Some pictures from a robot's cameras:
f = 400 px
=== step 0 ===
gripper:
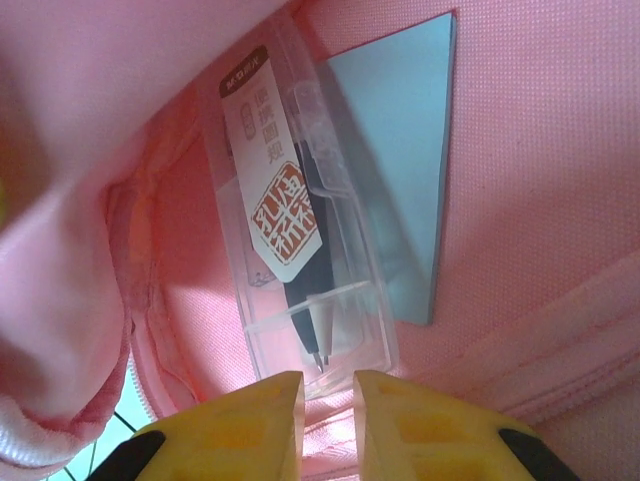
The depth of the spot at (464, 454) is 6 cm.
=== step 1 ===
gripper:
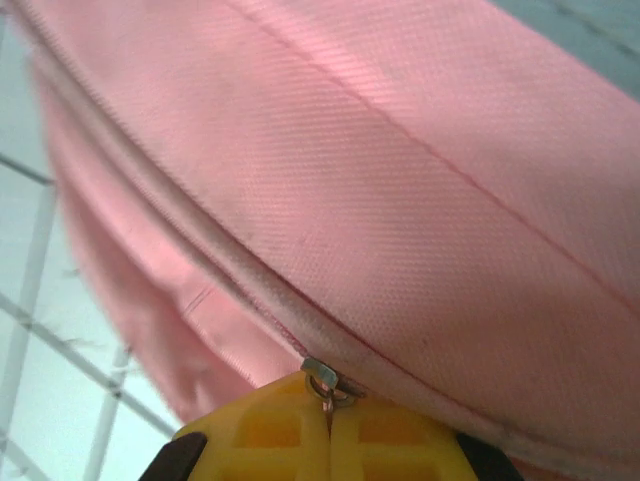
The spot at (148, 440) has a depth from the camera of 23 cm.
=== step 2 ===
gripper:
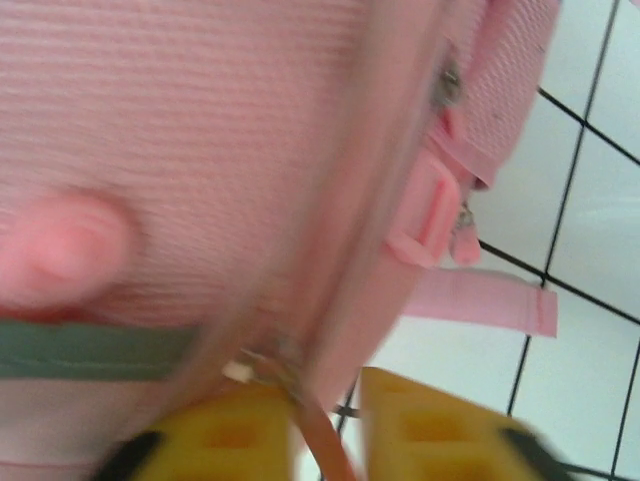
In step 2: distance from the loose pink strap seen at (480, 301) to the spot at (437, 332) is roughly 3 cm
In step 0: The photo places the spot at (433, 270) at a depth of 10 cm.
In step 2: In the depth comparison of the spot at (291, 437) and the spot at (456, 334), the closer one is the spot at (291, 437).
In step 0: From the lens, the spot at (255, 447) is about 6 cm away.
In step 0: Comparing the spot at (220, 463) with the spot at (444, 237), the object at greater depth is the spot at (444, 237).
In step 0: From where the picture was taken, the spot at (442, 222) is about 10 cm away.
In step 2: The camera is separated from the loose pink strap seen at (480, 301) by 21 cm.
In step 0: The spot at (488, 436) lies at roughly 6 cm from the camera.
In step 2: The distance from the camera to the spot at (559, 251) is 23 cm.
